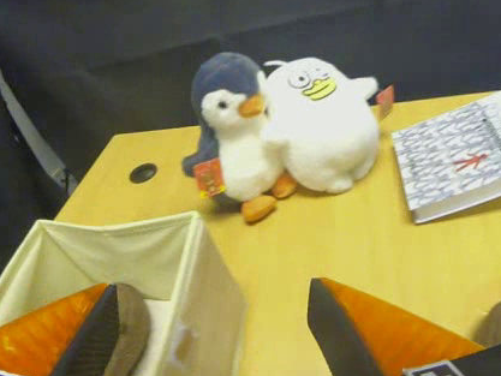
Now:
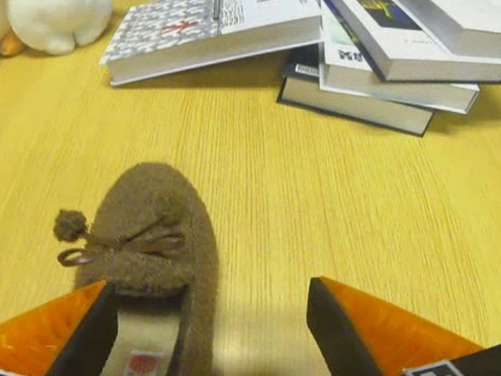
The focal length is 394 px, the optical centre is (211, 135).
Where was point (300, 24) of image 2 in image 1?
out of view
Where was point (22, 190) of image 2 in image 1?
hidden
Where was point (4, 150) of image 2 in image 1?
hidden
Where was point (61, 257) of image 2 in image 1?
out of view
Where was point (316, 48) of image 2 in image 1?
out of view
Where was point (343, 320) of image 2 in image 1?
on the gripper
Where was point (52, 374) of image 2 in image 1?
on the gripper
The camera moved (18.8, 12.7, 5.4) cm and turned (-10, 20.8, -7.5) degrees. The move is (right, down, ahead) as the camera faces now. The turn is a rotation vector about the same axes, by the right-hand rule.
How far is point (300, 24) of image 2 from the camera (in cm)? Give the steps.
Same point in image 1: out of view, so can't triangulate
Depth by eye ~ 37.6 cm
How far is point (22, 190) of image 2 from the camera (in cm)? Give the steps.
Same point in image 1: hidden, so can't triangulate
Depth by eye ~ 33.2 cm
